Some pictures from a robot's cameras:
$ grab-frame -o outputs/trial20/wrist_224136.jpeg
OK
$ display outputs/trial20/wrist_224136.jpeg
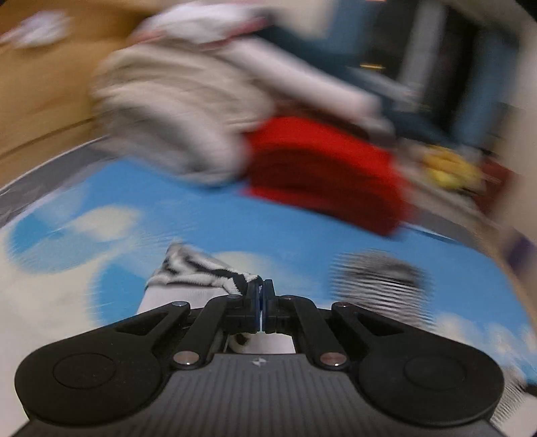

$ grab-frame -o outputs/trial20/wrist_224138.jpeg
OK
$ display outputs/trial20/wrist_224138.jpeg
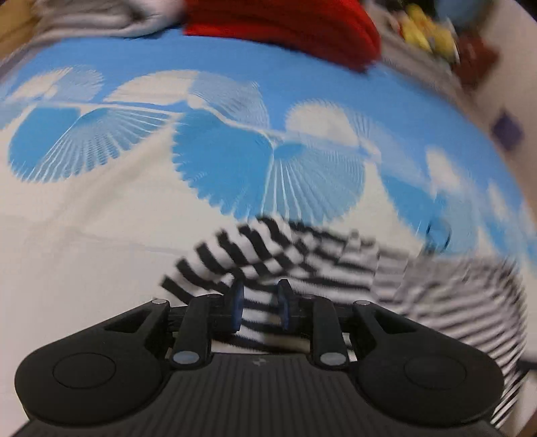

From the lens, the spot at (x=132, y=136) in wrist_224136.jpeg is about 0.710 meters away.
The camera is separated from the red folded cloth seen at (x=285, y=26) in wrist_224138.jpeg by 0.498 meters.
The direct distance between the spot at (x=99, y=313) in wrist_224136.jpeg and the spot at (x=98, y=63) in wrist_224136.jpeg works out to 0.807 meters.
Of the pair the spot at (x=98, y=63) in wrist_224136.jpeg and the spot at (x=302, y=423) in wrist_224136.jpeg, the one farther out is the spot at (x=98, y=63) in wrist_224136.jpeg.
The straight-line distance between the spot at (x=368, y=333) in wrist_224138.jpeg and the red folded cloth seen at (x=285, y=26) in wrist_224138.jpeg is 0.702 meters.
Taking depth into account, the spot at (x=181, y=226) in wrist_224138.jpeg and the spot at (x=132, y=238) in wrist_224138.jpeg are 0.042 meters apart.
